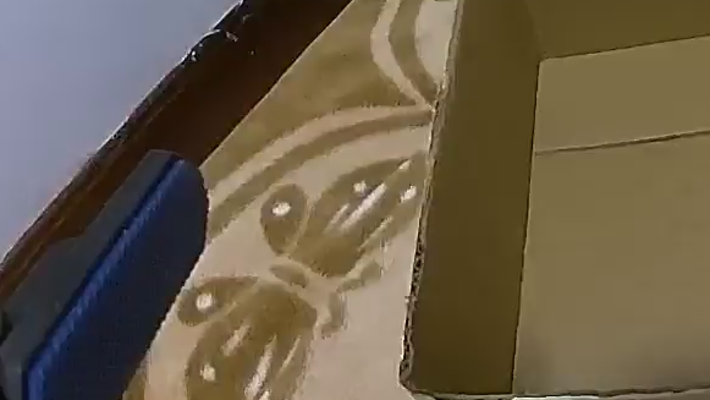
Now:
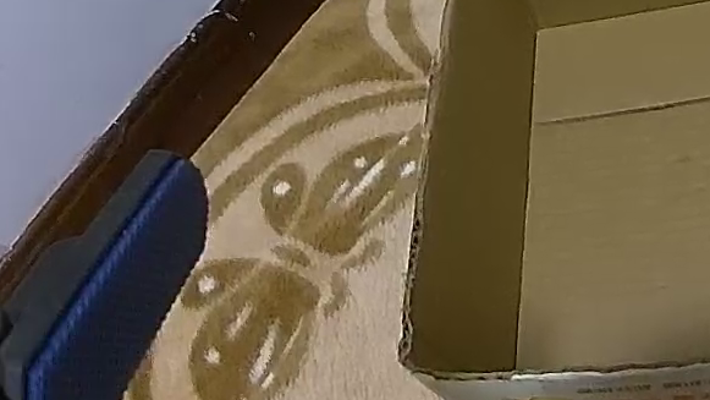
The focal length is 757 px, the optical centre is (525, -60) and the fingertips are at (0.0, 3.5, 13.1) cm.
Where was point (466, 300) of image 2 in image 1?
[465, 323]
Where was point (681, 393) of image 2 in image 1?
out of view
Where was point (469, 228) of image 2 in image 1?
[470, 252]
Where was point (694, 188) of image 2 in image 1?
[694, 220]
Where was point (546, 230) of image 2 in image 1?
[545, 257]
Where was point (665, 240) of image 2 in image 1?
[662, 269]
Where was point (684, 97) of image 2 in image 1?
[686, 129]
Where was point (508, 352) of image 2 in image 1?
[505, 376]
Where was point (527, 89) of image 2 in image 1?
[529, 118]
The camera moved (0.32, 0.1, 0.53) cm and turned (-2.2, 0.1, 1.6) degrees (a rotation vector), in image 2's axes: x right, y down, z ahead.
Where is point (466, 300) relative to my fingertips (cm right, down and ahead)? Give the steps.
In image 1: (465, 323)
Lens distortion: too large to triangulate
Depth by eye ≈ 25.4 cm
Right of the camera ≈ -2.2 cm
Down from the camera ≈ 13.2 cm
Offset = (right, down, depth) - fingertips = (-2.2, 13.2, 25.4) - (0.0, 3.5, 13.1) = (-2.2, 9.7, 12.3) cm
If I closed now, would that point be between the fingertips? no
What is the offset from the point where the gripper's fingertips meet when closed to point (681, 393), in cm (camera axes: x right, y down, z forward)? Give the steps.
In image 1: out of view, so can't triangulate
Depth by eye ≈ 18.5 cm
Right of the camera ≈ 4.5 cm
Down from the camera ≈ 13.0 cm
Offset = (right, down, depth) - fingertips = (4.5, 13.0, 18.5) - (0.0, 3.5, 13.1) = (4.5, 9.5, 5.4) cm
If I closed now, would that point be between the fingertips? no
